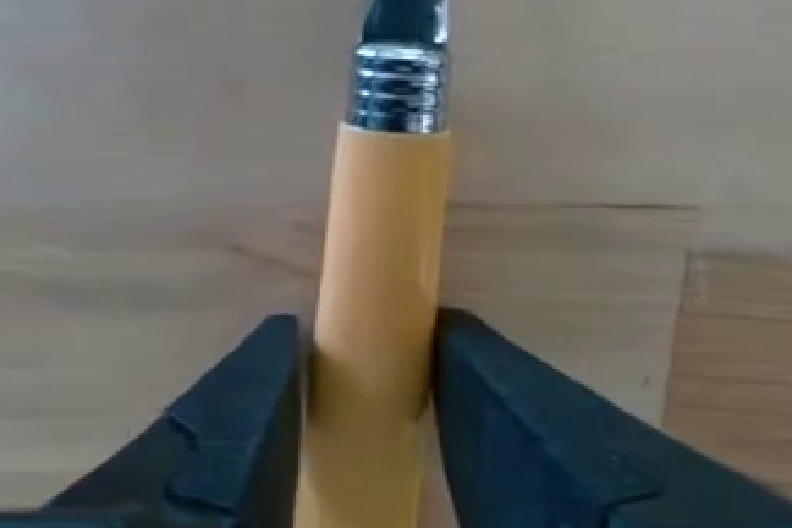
what depth is the spoon near (387,209) at
Tell me briefly. Somewhere near 9.2 cm.
In the wrist-mounted camera's picture, how far above or below the tool's aim does the spoon near (387,209) appear? Tell me briefly. 2.4 cm up relative to the gripper axis.
